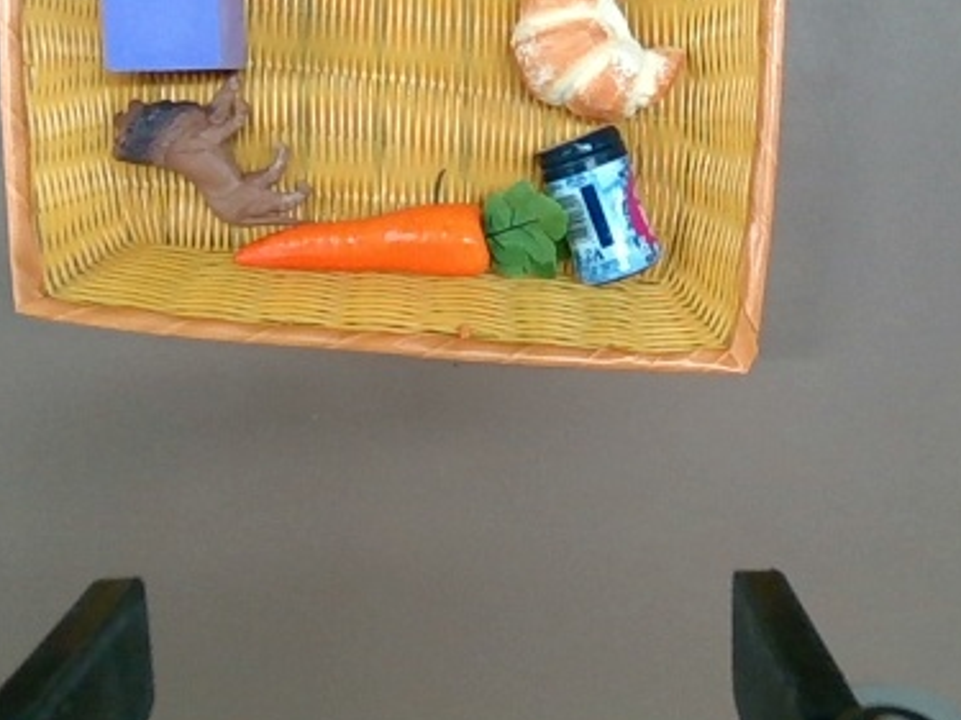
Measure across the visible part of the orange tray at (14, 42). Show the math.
Actual size ≈ 39.6 cm
Opposite edges: (1, 44), (781, 90)
Size in the image = sqrt((781 - 1)^2 + (90 - 44)^2) = 781 px
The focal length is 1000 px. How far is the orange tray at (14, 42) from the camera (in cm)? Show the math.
Depth = focal length * actual size / size in the image = 1000 * 39.6 / 781 = 50.7 cm
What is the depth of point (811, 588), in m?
0.600
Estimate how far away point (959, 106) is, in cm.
56.3
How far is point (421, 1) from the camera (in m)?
0.559
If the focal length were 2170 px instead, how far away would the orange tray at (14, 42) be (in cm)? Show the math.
Depth = focal length * actual size / size in the image = 2170 * 39.6 / 781 = 110.0 cm
